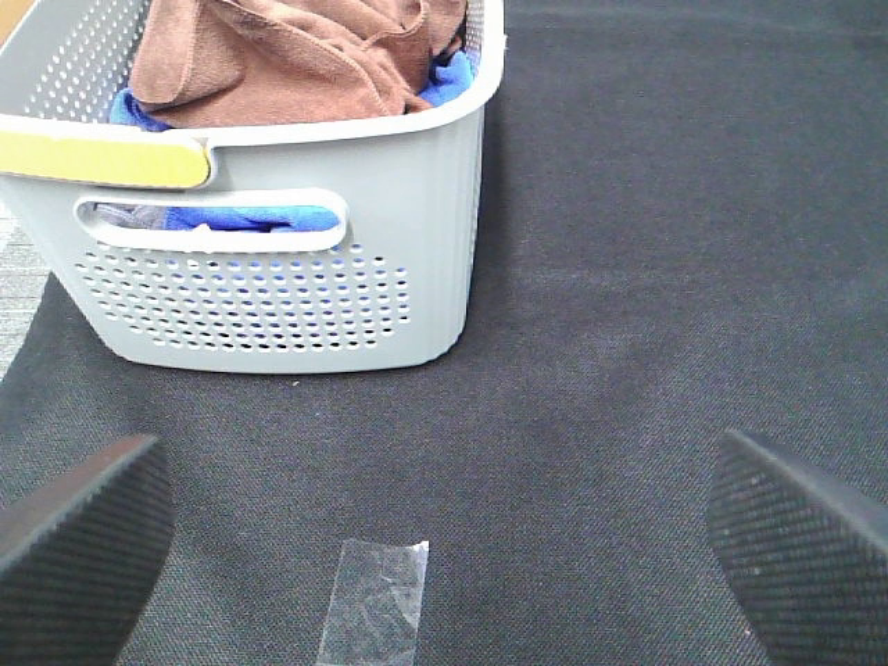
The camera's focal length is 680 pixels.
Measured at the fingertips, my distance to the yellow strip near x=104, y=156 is 9.0 in.
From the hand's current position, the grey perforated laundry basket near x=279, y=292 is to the left.
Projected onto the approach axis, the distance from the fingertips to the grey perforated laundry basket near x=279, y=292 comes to 9.2 in.
